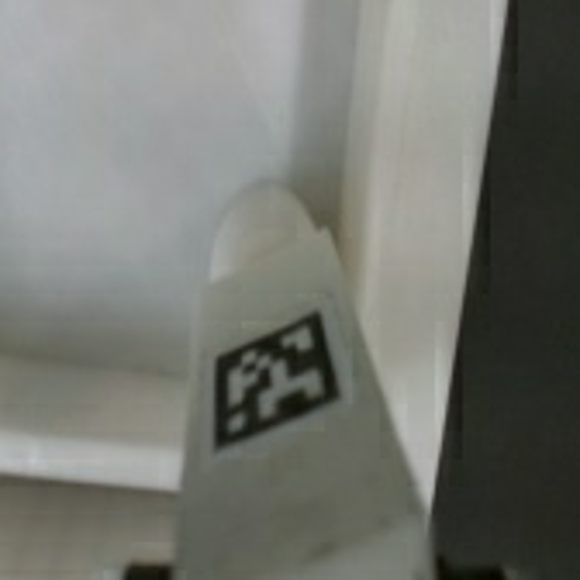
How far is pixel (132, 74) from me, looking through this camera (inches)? 5.7
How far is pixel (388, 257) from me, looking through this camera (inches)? 5.2
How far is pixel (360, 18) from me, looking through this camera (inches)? 5.8
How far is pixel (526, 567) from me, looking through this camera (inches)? 7.5
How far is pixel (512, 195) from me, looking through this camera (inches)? 6.4
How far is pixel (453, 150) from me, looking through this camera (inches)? 5.0
